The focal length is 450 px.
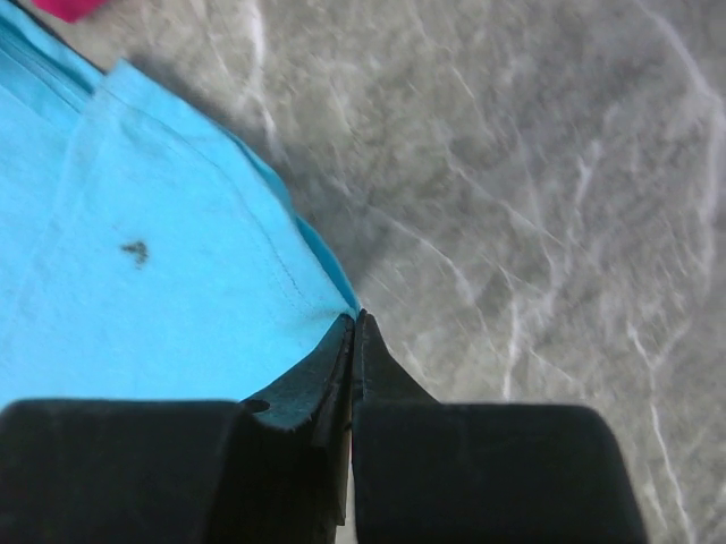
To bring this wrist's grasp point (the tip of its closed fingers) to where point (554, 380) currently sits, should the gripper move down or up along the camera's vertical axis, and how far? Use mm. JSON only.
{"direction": "down", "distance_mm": 35}

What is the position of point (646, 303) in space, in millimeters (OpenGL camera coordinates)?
(127, -15, -204)

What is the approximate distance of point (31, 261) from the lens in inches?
7.63

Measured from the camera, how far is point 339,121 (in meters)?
0.180

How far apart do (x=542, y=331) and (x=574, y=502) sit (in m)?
0.192

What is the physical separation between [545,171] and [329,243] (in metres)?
0.096

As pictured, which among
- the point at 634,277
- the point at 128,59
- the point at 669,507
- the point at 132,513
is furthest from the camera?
the point at 669,507

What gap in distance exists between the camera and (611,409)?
8.73 inches

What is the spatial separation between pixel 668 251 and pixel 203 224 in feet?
0.663

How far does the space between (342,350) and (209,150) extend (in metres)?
0.112

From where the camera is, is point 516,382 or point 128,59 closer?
point 128,59

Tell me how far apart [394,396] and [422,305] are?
12.6 cm

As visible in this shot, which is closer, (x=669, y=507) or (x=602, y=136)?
(x=602, y=136)

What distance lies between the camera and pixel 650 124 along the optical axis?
18.0 cm

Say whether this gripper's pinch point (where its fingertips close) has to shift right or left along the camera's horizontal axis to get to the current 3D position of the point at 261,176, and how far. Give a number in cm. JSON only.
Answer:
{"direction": "left", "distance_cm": 3.9}

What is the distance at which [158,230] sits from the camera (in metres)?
0.186

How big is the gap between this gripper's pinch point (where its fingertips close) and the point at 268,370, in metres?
0.068

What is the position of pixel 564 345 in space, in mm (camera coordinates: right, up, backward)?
(91, -36, -211)

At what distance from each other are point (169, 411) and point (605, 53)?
19.9 centimetres

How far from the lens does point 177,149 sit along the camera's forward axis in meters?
0.177

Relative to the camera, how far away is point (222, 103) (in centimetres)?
17.8

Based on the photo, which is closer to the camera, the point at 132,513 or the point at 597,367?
the point at 132,513

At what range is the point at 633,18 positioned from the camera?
0.551 feet

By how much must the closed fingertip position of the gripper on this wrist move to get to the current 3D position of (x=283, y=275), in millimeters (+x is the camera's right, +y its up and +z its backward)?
(-31, 16, -35)

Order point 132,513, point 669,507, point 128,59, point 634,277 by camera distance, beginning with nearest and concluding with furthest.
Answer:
point 132,513
point 128,59
point 634,277
point 669,507

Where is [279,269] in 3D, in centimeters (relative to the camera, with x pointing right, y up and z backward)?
(-3.8, 0.0, -18.4)

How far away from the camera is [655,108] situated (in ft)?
0.584
